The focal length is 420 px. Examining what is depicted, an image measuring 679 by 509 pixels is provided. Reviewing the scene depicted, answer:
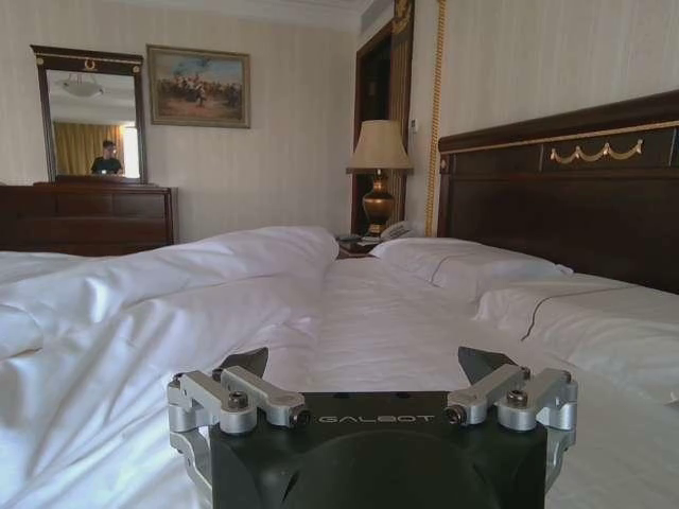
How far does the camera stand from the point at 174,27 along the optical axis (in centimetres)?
327.6

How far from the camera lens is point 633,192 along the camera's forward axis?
47.57 inches

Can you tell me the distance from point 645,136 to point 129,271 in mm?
1341

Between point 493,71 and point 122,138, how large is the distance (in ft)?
9.204

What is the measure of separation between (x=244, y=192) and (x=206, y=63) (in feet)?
3.539

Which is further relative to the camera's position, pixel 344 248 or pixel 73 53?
pixel 73 53

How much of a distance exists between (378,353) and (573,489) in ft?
1.511

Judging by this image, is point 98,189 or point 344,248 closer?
point 344,248

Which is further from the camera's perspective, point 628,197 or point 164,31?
point 164,31

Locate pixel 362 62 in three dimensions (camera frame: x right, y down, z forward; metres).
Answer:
(0.181, -1.706, 3.561)

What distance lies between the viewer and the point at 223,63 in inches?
134.24

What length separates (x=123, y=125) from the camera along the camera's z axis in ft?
10.720

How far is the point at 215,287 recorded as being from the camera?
0.577 m

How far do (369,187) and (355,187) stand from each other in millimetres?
125

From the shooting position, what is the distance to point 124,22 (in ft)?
10.419

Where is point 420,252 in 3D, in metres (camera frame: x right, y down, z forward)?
(0.327, -0.033, 1.719)

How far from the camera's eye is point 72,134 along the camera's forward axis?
3.179 meters

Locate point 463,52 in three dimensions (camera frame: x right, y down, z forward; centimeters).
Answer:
(61.6, -105.4, 209.5)

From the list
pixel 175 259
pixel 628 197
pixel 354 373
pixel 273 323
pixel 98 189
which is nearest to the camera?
pixel 175 259

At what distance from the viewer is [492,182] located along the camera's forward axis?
1.838 m

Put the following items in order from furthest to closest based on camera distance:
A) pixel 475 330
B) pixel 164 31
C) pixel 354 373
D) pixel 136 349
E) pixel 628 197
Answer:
pixel 164 31 > pixel 628 197 > pixel 475 330 > pixel 354 373 > pixel 136 349

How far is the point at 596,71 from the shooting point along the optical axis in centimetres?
135.9

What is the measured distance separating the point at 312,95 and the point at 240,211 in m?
1.198
